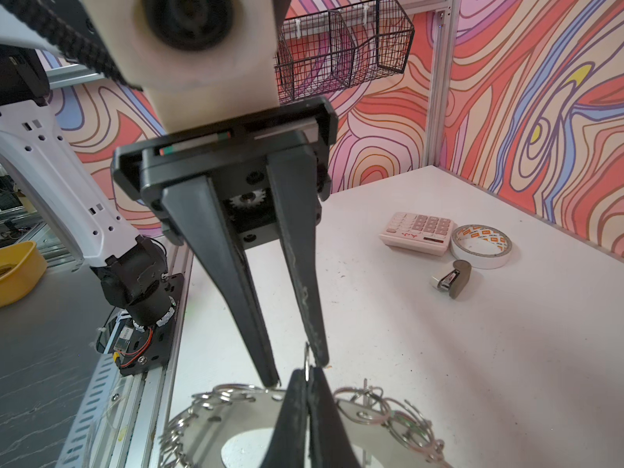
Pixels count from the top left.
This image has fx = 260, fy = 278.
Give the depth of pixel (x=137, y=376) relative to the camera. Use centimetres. About 37.9cm.
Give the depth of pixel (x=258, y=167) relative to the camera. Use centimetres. About 10.9cm.
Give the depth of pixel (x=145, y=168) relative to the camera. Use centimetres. About 10.2cm.
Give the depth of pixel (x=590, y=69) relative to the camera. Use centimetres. About 44.5cm.
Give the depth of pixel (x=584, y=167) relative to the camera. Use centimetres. About 48.2cm.
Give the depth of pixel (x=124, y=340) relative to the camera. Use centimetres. About 41.5cm.
